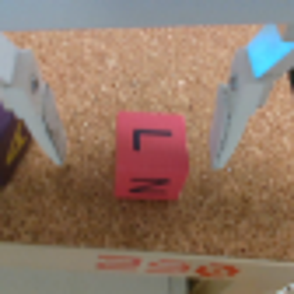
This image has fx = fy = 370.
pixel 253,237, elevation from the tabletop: 0cm.
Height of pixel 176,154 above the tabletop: 4cm.
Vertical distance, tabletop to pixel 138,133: 4cm.
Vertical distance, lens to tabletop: 19cm.
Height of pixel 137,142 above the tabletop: 4cm.
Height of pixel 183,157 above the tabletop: 4cm.
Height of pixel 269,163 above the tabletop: 0cm.
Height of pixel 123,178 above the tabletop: 2cm.
